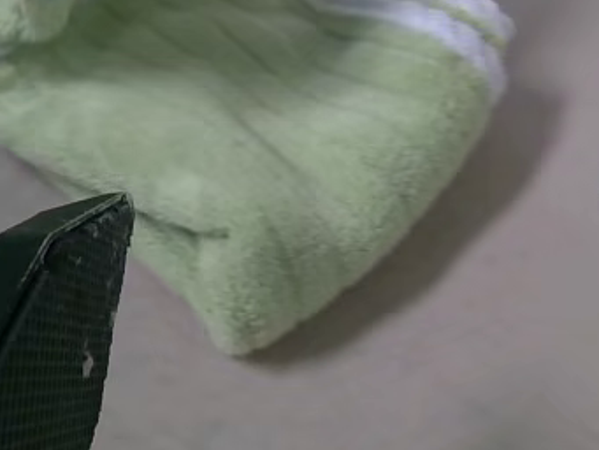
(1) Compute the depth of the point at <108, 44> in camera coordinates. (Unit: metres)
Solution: roughly 0.212 m
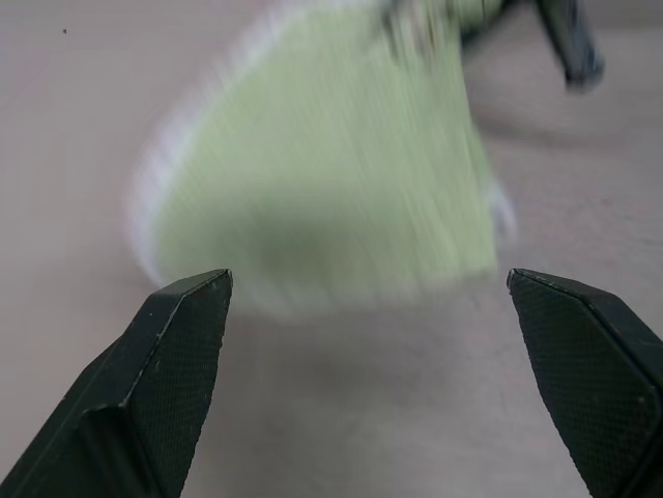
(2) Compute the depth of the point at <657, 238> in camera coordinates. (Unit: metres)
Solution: roughly 0.178 m
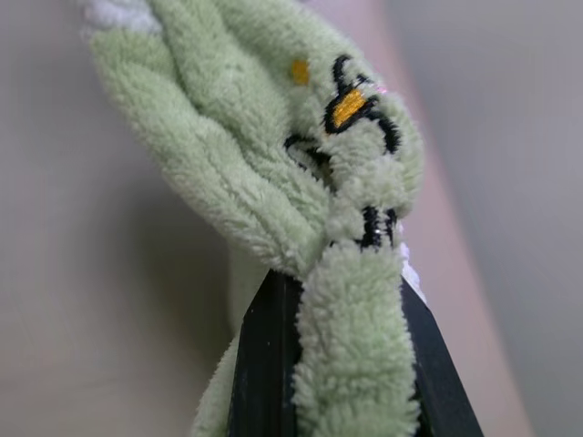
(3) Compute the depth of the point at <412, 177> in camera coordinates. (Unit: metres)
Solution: roughly 0.068 m
